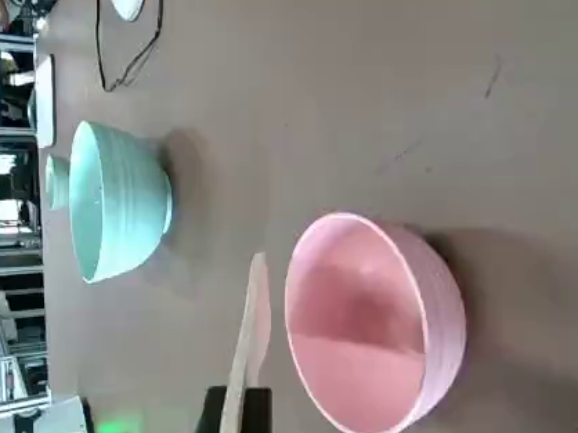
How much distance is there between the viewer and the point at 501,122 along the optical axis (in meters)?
0.268

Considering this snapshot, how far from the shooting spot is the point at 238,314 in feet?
1.710

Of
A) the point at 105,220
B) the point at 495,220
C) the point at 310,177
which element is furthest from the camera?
the point at 105,220

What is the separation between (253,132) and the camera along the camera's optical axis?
482 mm

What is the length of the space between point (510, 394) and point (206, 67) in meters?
0.435

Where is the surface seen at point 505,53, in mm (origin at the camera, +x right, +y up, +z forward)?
(106, 80, 264)

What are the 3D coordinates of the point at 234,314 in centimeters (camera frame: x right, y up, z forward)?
(-5.4, -9.8, 53.0)

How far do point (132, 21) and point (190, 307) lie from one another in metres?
0.437

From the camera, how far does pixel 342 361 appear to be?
325mm

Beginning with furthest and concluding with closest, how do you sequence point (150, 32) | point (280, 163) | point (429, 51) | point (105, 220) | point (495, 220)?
1. point (150, 32)
2. point (105, 220)
3. point (280, 163)
4. point (429, 51)
5. point (495, 220)

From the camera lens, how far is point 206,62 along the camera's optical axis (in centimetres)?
56.6

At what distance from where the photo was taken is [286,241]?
0.441 m

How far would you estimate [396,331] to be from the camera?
12.46 inches

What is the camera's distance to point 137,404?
2.734 feet

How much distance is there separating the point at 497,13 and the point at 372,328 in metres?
0.187

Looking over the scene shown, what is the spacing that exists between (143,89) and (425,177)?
1.806 ft

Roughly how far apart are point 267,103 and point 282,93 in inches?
1.03

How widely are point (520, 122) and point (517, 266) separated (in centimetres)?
6.9

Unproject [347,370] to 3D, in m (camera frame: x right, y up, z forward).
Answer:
(0.035, -0.092, 0.321)

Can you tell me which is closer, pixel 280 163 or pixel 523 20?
pixel 523 20

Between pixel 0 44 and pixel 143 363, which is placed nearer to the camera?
pixel 143 363

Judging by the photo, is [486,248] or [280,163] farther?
[280,163]

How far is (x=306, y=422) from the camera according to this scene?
426mm
